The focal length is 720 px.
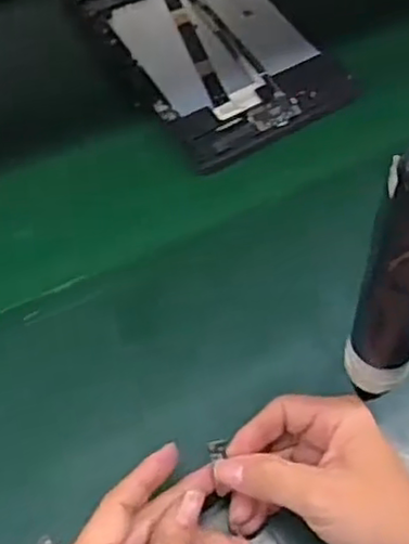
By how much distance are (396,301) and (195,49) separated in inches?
12.78

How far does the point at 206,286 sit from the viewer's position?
0.481 meters

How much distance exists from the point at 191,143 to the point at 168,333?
0.463 ft

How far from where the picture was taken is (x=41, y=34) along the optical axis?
0.608 m

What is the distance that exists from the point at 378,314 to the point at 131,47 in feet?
1.130

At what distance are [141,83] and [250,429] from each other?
304 mm

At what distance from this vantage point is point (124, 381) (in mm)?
472

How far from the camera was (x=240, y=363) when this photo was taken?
1.528 ft

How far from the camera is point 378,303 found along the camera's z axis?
1.078 ft

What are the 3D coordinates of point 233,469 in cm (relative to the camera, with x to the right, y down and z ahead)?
(1.6, 10.0, 36.8)

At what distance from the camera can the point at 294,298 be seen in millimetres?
458

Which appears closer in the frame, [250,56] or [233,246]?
[233,246]

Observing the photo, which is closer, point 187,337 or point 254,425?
point 254,425

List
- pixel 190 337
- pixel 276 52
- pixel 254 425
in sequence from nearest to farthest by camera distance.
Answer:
pixel 254 425 → pixel 190 337 → pixel 276 52

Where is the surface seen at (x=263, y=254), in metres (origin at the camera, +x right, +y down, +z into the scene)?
(0.039, -0.012, 0.471)

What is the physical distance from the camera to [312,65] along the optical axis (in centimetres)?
54.6

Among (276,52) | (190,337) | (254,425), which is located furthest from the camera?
(276,52)

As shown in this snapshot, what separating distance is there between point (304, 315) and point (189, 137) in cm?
16.4

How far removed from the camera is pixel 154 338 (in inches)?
18.78

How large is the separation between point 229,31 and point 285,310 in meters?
0.250

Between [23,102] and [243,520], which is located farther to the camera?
[23,102]

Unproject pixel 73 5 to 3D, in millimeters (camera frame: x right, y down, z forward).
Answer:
(-109, -225, 604)

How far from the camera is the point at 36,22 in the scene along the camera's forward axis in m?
0.611
